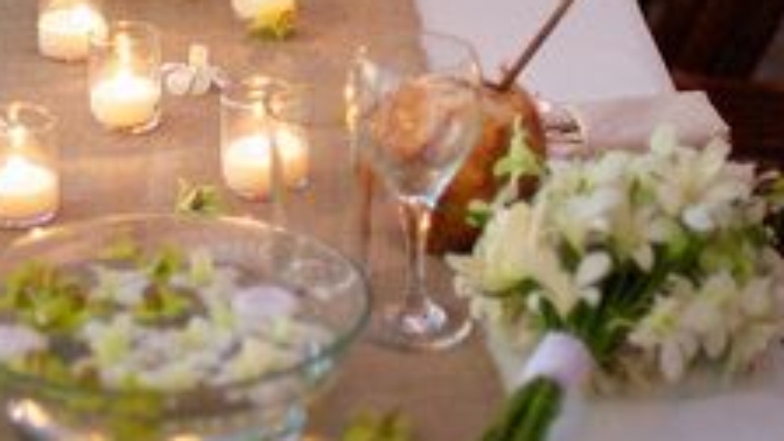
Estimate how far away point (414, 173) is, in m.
2.07
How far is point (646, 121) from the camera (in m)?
2.32
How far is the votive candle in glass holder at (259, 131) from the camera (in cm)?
226.2
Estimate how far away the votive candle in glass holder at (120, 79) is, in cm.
241.2
